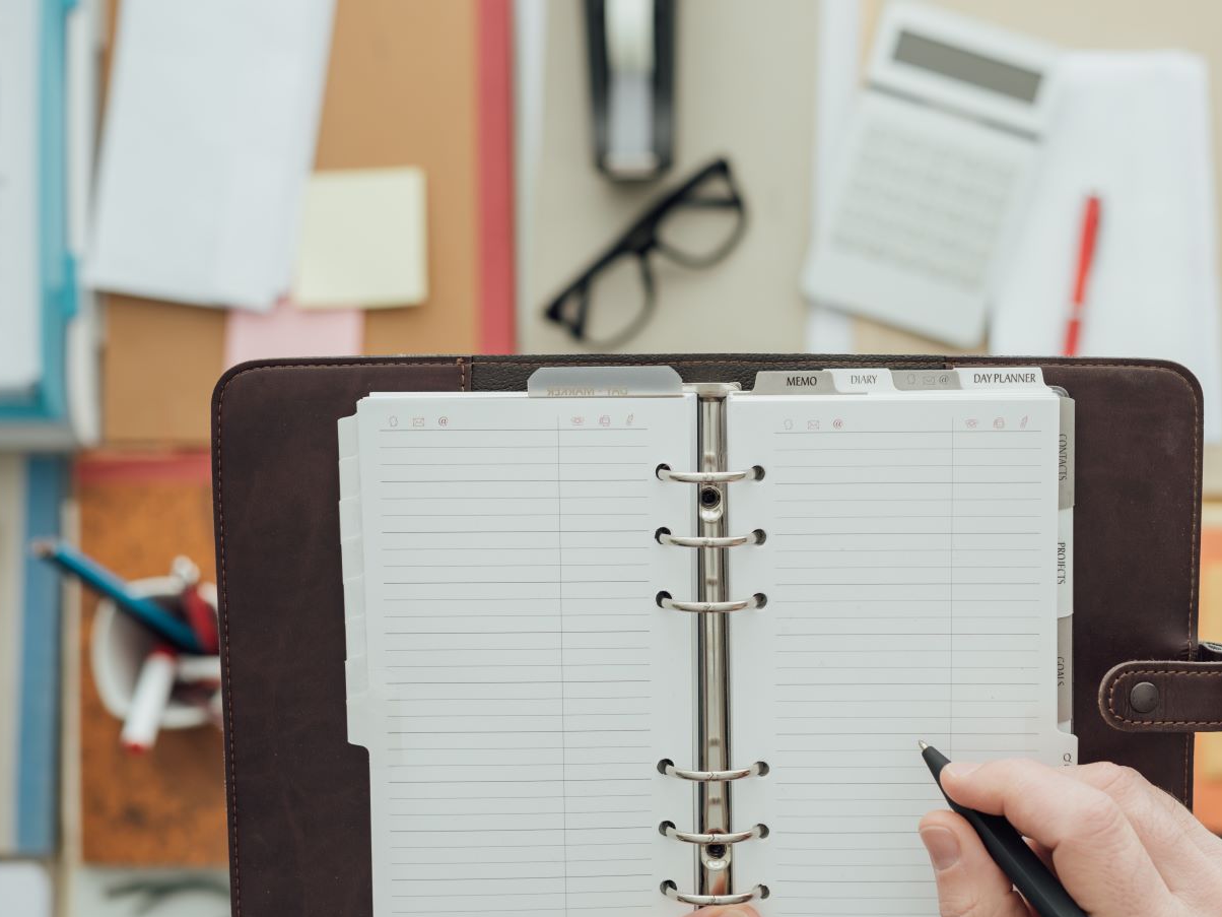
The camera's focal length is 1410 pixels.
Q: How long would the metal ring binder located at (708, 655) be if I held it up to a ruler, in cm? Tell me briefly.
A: My estimate is 16.2 centimetres.
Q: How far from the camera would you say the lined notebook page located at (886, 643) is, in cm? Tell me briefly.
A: Maybe 43.9 centimetres.
